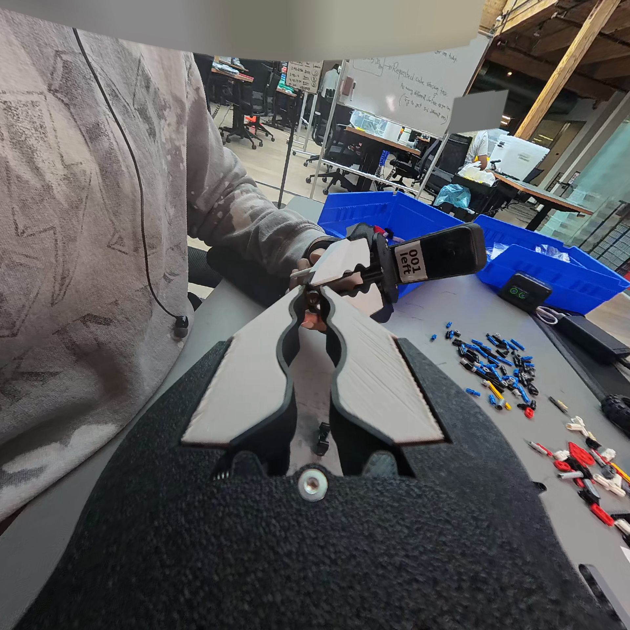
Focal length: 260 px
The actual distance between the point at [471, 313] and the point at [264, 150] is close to 4.7 meters.
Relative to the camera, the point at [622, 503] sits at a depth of 0.3 meters.
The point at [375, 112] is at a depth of 2.1 meters.
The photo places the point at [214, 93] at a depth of 3.9 meters.
